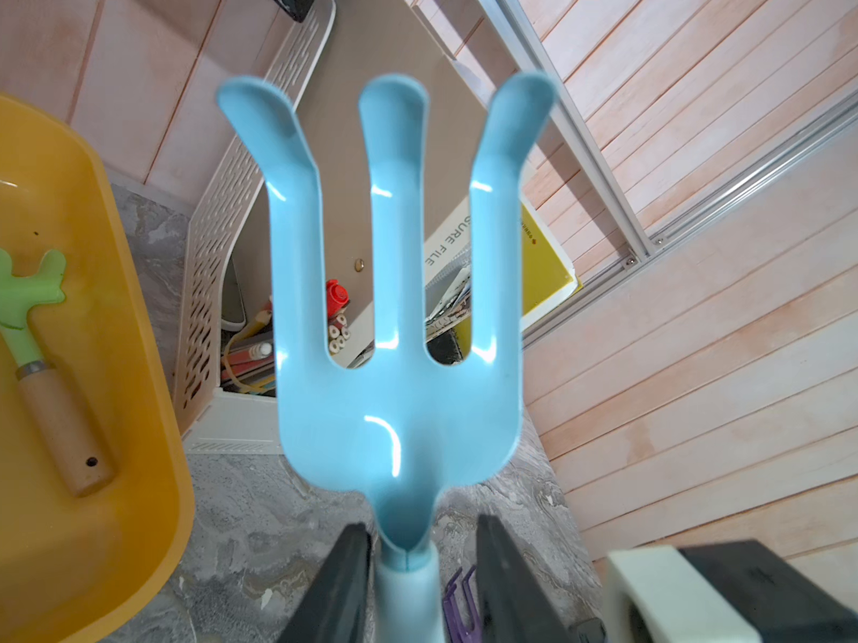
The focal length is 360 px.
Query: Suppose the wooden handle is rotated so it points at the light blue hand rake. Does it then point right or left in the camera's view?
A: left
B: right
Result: B
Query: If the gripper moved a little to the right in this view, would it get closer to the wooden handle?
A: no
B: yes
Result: A
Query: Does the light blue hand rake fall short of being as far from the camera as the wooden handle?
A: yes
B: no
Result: A
